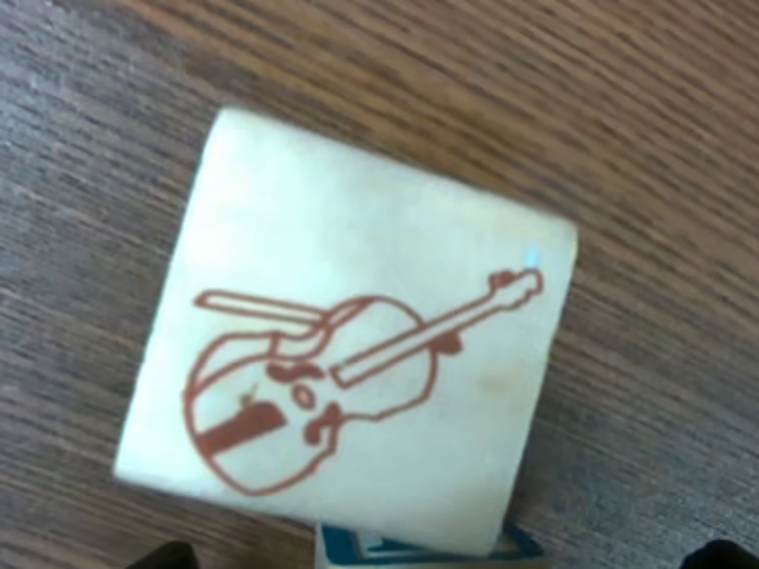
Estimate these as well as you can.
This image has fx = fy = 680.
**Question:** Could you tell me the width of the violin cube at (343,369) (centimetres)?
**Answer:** About 3.0 centimetres

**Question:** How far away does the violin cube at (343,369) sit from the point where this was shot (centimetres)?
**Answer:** About 5.2 centimetres

